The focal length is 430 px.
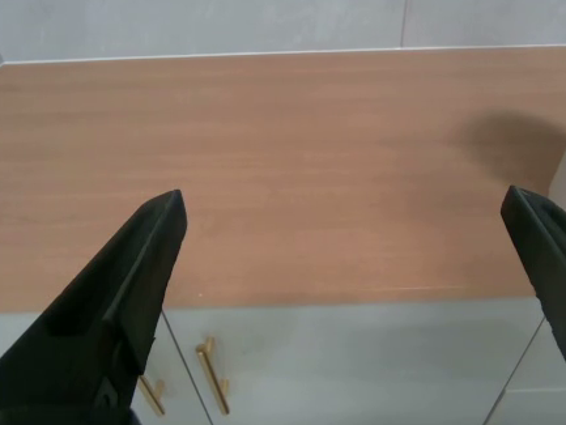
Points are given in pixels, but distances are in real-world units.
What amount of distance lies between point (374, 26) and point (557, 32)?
348 millimetres

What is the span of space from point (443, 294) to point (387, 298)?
4.8 cm

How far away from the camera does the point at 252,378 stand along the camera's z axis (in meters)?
0.459

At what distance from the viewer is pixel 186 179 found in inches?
19.63

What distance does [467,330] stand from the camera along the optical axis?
381 millimetres

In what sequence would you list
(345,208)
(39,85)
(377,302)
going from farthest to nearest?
(39,85) → (345,208) → (377,302)

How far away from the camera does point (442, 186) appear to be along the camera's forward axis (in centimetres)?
45.6

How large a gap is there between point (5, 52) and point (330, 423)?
2.843 feet

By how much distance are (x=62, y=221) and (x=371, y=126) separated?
38.8cm

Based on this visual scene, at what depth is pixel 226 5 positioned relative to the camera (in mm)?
761

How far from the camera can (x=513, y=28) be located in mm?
760

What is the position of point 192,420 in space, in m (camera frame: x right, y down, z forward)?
(-0.116, 0.269, 0.550)

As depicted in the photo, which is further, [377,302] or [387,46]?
[387,46]

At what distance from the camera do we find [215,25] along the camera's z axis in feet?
2.574

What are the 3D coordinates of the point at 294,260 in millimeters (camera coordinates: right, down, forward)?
(12, 44, 388)

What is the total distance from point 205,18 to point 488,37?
0.524 m

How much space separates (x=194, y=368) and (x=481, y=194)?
355 millimetres

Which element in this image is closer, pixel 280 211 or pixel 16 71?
pixel 280 211

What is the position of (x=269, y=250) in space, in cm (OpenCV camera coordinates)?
(-1.1, 3.6, 40.1)

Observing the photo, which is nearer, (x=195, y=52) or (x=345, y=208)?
(x=345, y=208)

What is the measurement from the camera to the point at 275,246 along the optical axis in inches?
15.95

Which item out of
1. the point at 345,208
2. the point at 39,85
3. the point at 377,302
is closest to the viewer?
the point at 377,302

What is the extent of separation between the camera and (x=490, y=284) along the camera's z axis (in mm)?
348
